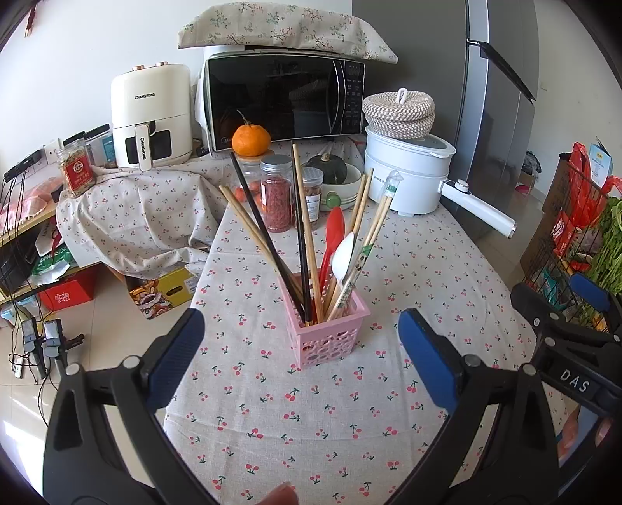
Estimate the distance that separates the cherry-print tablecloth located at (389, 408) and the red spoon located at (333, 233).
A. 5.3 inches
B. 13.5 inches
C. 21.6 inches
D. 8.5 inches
D.

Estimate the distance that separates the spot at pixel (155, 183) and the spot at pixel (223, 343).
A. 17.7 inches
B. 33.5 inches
A.

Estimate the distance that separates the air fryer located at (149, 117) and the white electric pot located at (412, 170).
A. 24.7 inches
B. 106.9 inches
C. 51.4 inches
A.

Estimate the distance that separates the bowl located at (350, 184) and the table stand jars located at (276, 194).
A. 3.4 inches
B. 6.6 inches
B.

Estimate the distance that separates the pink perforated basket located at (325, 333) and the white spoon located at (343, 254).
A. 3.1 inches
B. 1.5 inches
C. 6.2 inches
A.

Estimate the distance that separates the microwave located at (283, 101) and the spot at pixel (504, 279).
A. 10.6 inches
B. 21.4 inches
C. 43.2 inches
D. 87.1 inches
C.

